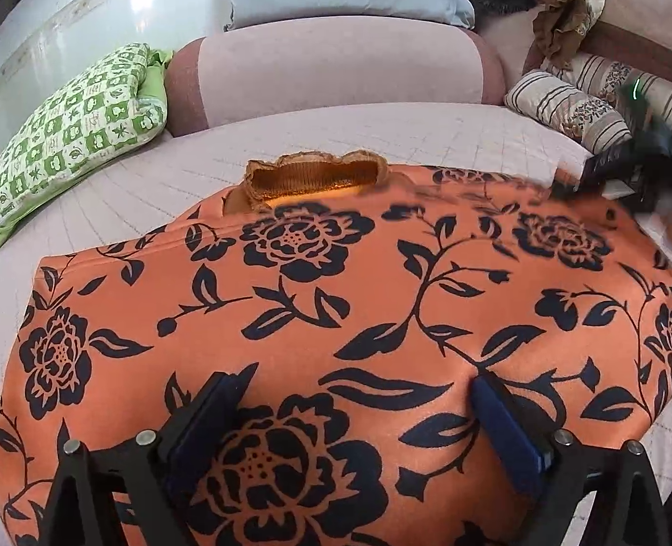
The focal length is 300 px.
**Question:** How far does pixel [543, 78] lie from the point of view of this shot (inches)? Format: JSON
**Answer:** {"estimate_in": 18.0}

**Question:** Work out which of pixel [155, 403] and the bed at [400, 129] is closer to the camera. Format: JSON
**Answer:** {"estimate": "pixel [155, 403]"}

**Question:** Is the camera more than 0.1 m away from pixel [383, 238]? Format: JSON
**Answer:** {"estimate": true}

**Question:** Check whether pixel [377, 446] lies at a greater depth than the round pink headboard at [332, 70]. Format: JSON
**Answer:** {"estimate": false}

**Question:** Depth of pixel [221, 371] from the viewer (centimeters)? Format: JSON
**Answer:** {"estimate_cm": 11.1}

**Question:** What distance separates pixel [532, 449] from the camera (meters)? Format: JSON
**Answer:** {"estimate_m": 0.056}

